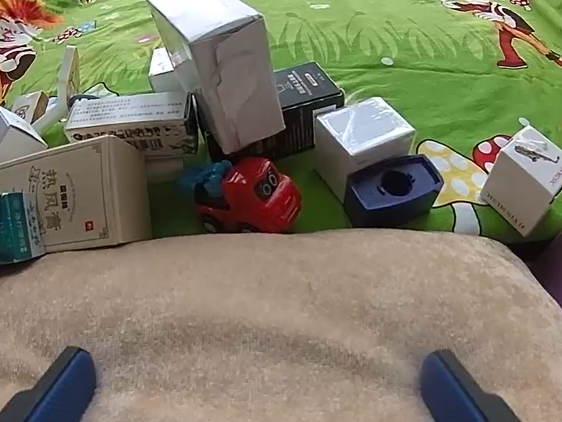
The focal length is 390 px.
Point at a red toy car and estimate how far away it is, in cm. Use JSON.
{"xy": [260, 199], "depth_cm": 18.2}
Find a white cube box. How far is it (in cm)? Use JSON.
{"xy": [355, 136], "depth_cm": 18.8}
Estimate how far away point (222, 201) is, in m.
0.20
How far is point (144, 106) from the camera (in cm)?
19.8
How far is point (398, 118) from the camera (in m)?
0.19
